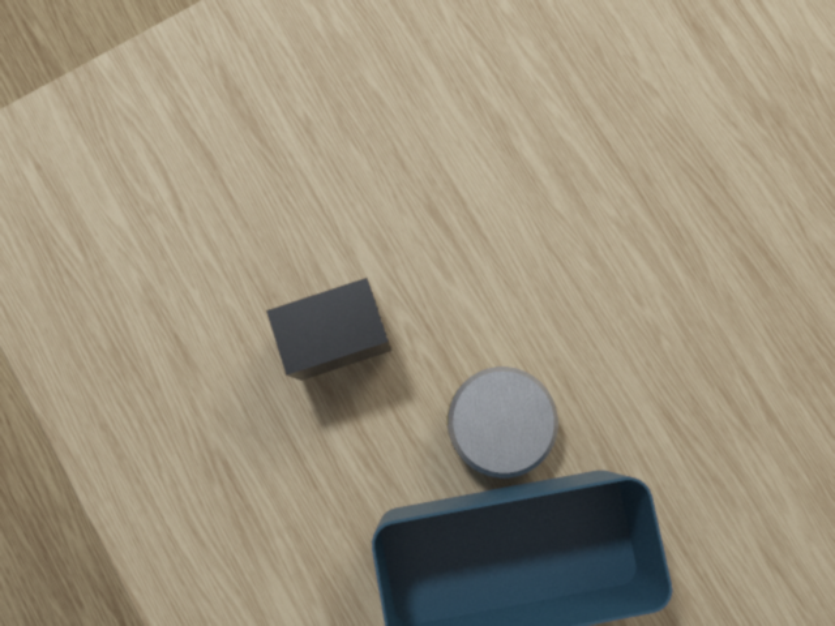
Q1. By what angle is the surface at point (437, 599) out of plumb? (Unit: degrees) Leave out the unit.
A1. 90

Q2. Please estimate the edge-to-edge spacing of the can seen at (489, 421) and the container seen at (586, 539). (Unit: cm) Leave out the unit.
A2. 0.9

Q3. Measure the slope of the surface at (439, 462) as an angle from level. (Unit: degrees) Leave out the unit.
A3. 0

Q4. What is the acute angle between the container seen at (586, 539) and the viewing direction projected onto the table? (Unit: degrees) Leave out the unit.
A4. 82

